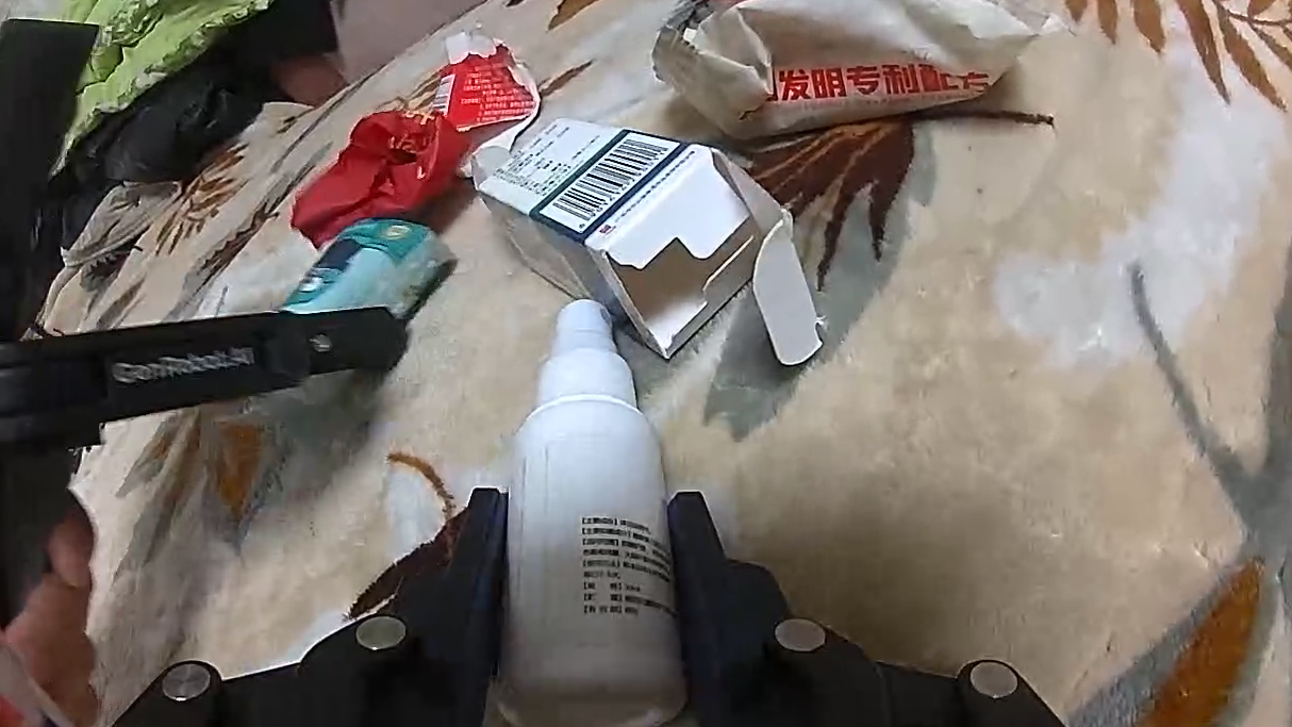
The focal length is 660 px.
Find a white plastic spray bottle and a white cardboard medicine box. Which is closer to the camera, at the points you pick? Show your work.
White plastic spray bottle: pixel (590, 663), depth ≈ 8.7 cm
White cardboard medicine box: pixel (648, 226), depth ≈ 13.7 cm
Comparison: 8.7 < 13.7
Closer: white plastic spray bottle
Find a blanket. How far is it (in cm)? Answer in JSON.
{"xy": [1115, 418], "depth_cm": 8.5}
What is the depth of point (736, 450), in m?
0.13
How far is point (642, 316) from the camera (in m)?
0.14
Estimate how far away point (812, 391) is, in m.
0.13
